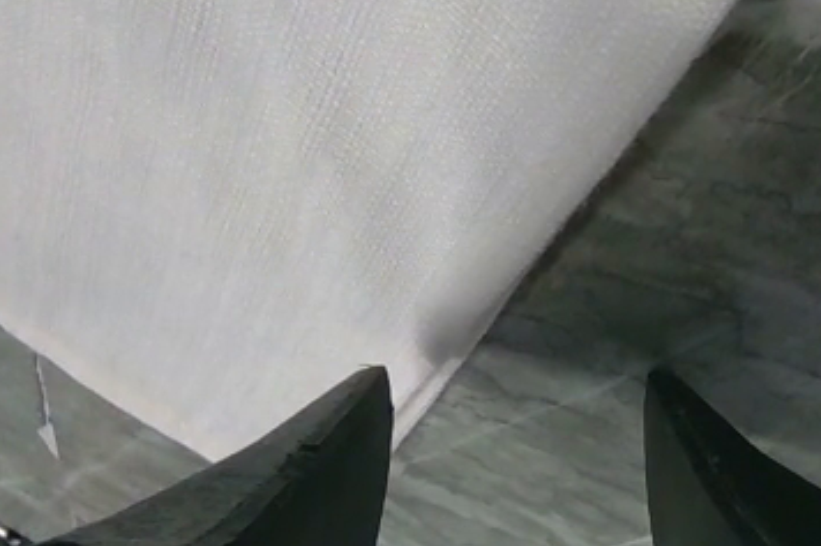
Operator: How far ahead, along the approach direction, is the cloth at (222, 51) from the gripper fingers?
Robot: 1.1 inches
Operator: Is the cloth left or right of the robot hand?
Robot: Left
